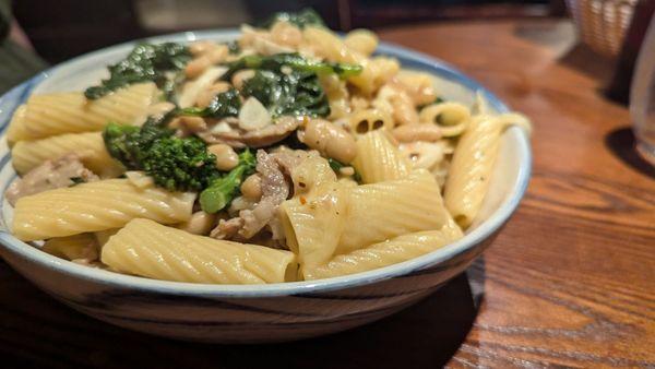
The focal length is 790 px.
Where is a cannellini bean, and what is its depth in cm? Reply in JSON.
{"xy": [330, 140], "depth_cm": 24.1}
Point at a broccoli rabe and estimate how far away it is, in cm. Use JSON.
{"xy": [288, 82], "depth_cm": 26.2}
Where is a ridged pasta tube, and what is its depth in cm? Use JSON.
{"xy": [192, 257], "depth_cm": 20.7}
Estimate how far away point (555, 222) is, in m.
0.280
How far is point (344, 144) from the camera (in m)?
0.241
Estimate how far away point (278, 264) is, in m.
0.206
